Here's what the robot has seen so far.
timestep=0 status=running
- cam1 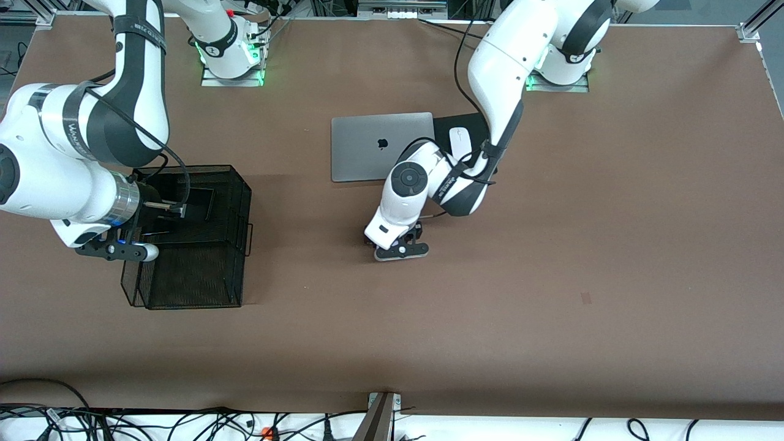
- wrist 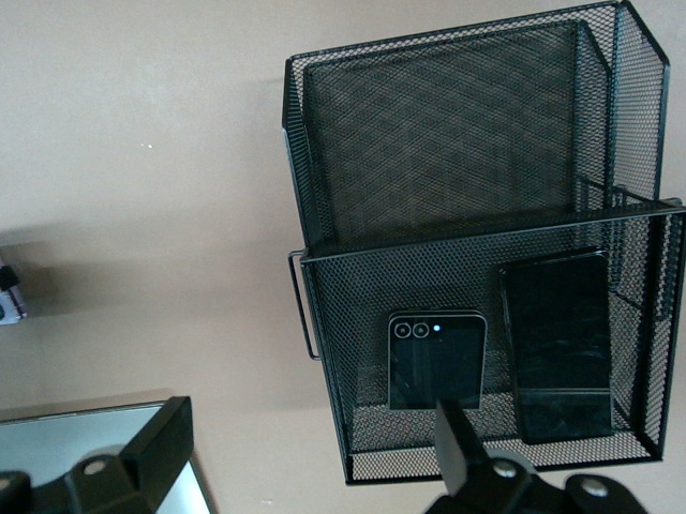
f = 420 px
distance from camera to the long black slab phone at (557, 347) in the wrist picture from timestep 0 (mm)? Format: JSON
{"estimate_mm": 302}
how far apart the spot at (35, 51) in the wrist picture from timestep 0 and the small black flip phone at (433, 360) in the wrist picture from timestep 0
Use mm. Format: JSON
{"estimate_mm": 453}
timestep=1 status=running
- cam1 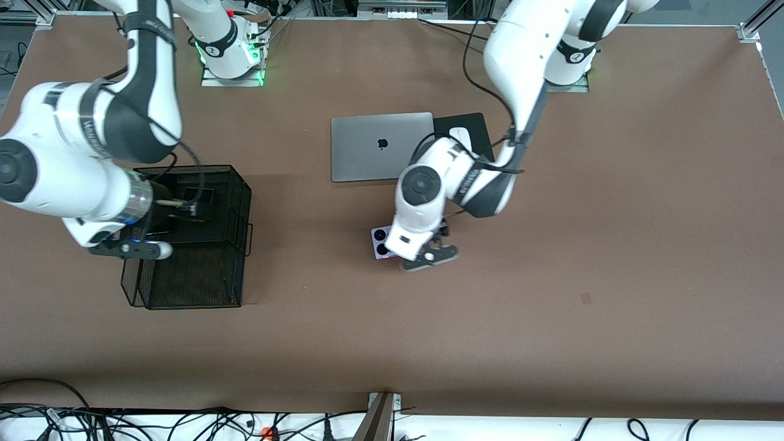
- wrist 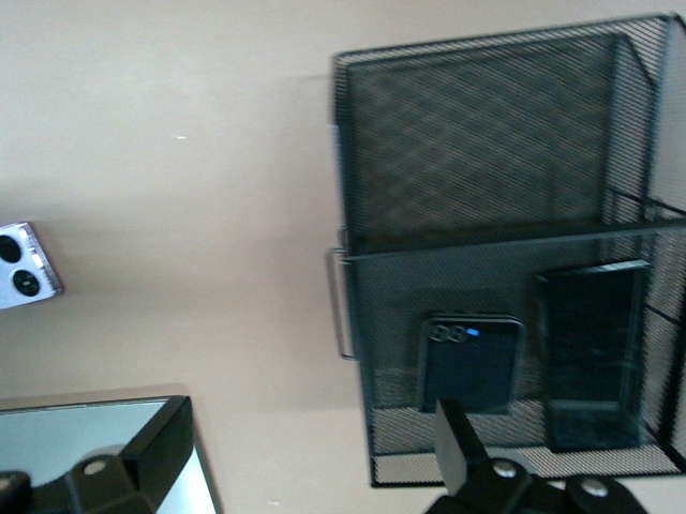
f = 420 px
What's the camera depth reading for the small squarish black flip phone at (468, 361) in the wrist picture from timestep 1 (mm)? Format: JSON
{"estimate_mm": 307}
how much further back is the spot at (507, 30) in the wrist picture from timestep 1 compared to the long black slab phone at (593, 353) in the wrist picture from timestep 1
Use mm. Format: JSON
{"estimate_mm": 58}
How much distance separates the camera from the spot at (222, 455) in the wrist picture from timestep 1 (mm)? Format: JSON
{"estimate_mm": 526}
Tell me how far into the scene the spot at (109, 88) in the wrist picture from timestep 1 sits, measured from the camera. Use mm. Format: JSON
{"estimate_mm": 395}
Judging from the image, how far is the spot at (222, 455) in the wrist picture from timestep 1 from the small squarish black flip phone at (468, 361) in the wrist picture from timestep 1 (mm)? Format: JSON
{"estimate_mm": 376}
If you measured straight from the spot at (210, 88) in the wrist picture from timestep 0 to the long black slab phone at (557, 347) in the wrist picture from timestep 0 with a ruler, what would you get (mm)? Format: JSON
{"estimate_mm": 371}
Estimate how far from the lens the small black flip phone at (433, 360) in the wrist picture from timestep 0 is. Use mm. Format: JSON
{"estimate_mm": 308}
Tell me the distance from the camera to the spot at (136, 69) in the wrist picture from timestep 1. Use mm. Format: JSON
{"estimate_mm": 389}
